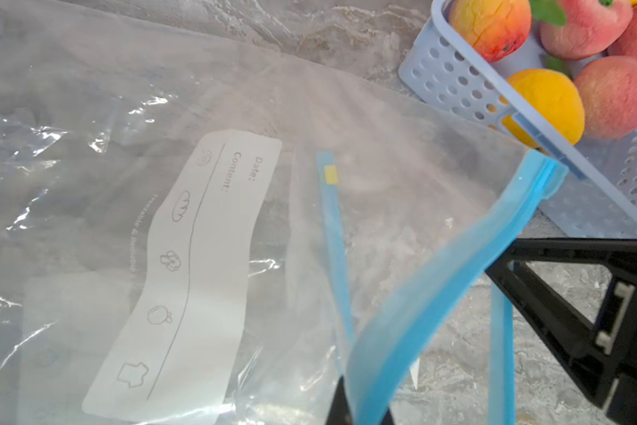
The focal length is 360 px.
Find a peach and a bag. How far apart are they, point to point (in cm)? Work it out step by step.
Peach: at (614, 81), depth ≈ 31.3 cm
Bag: at (171, 225), depth ≈ 23.1 cm
Gap across the image ≈ 36.1 cm
Depth gap = 31.3 − 23.1 = 8.2 cm
Straight-line distance = √(gap across the image² + depth gap²) = √(36.1² + 8.2²) = 37.0 cm
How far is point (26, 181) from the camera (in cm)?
21.4
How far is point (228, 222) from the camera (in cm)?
24.1
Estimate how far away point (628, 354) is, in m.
0.133
